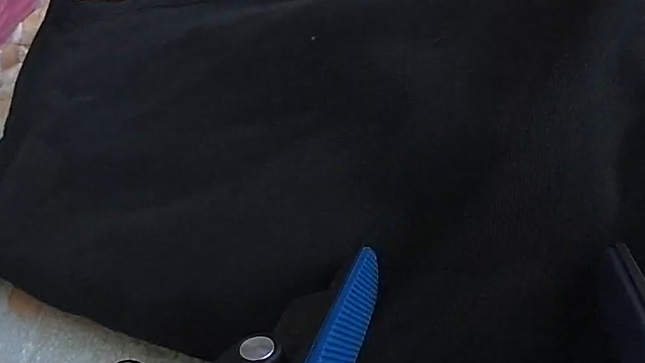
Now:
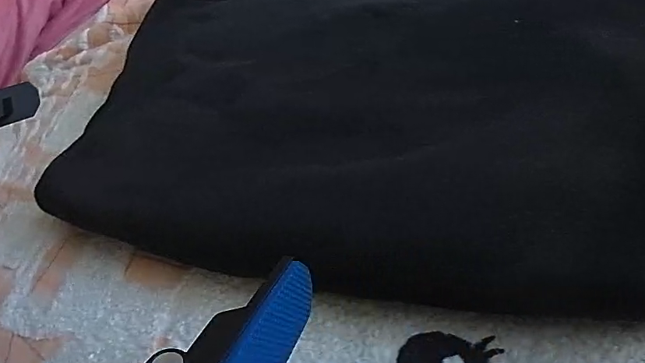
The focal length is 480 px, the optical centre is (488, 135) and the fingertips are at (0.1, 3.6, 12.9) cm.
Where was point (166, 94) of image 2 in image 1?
[34, 131]
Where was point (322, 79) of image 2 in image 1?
[142, 112]
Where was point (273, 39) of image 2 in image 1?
[117, 67]
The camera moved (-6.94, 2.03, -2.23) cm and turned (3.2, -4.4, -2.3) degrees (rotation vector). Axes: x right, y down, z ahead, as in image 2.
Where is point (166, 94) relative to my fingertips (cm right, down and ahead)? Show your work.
Same point in image 1: (34, 131)
Lens distortion: too large to triangulate
Depth by eye ≈ 22.9 cm
Right of the camera ≈ -18.5 cm
Down from the camera ≈ -2.4 cm
Offset = (right, down, depth) − fingertips = (-18.5, -2.4, 22.9) − (0.1, 3.6, 12.9) = (-18.6, -6.0, 10.0) cm
Between the fingers? no
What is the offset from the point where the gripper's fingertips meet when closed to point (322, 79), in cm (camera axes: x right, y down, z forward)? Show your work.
Same point in image 1: (142, 112)
Lens distortion: too large to triangulate
Depth by eye ≈ 21.8 cm
Right of the camera ≈ -7.9 cm
Down from the camera ≈ -2.7 cm
Offset = (right, down, depth) − fingertips = (-7.9, -2.7, 21.8) − (0.1, 3.6, 12.9) = (-8.0, -6.3, 8.9) cm
Between the fingers? no
